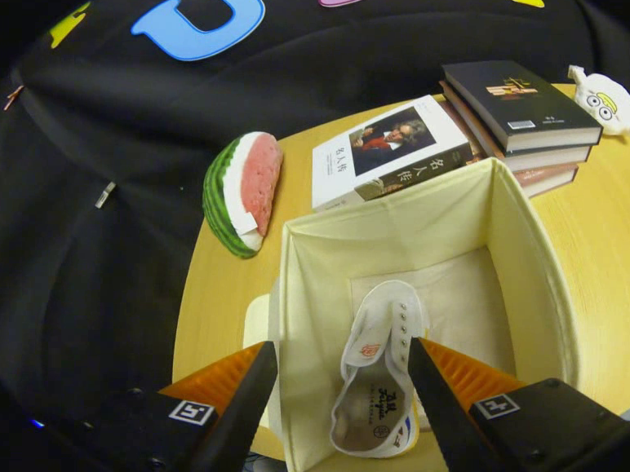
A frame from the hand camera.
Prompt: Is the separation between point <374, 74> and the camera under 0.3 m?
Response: no

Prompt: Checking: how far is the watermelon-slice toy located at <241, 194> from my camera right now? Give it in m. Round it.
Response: 0.43

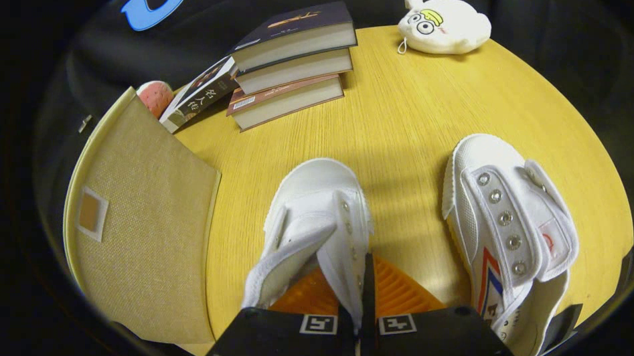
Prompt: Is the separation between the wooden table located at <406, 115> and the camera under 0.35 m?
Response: yes

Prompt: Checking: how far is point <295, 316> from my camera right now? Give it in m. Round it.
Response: 0.07

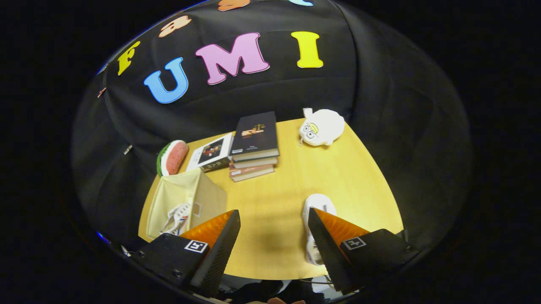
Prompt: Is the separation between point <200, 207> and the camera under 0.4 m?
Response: yes

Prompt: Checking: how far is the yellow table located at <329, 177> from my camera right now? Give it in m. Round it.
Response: 0.43

